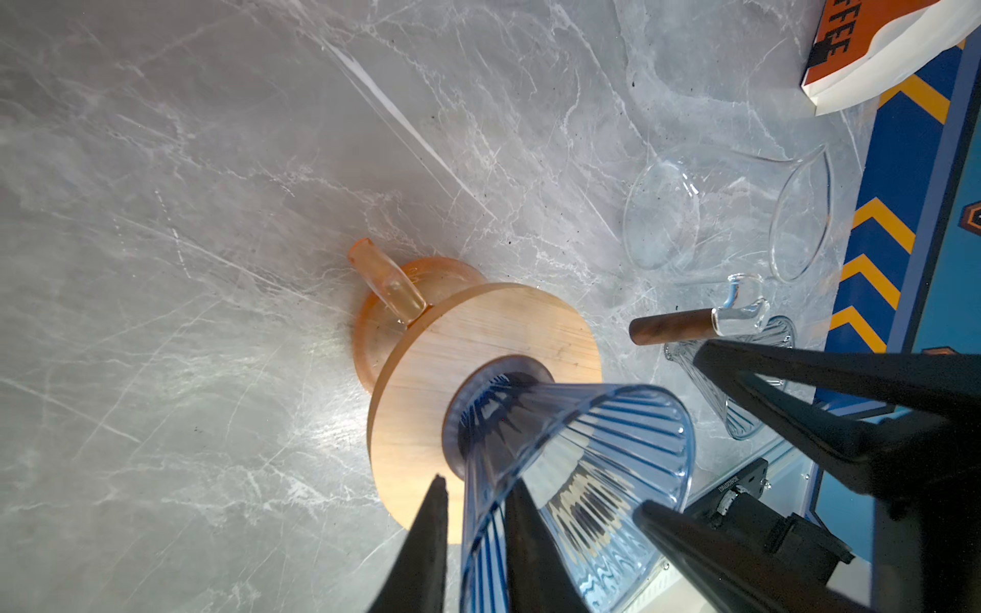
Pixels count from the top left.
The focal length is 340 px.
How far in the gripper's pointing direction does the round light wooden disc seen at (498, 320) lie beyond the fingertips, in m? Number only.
0.066
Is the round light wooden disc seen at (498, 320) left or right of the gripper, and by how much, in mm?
10 right
